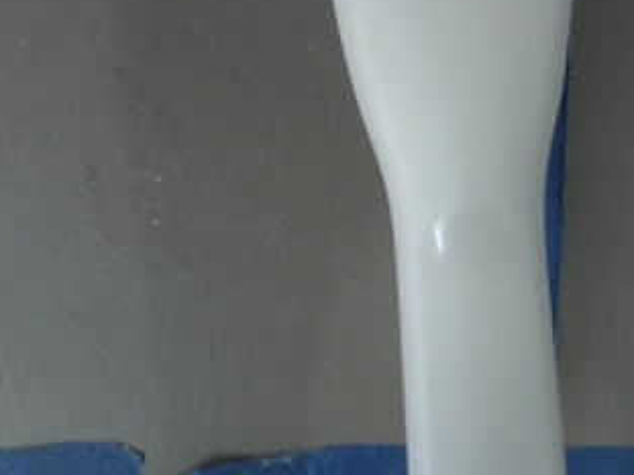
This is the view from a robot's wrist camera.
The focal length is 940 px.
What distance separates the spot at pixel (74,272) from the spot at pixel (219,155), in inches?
Roughly 1.5 inches.
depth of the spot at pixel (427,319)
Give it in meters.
Roughly 0.135 meters.
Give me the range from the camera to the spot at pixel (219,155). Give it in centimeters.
Roughly 19.9 centimeters.
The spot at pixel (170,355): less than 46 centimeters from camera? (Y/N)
Y.
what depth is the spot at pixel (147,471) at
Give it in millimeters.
Roughly 209 millimeters.
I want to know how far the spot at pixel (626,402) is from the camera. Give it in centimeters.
Roughly 20.0 centimeters.
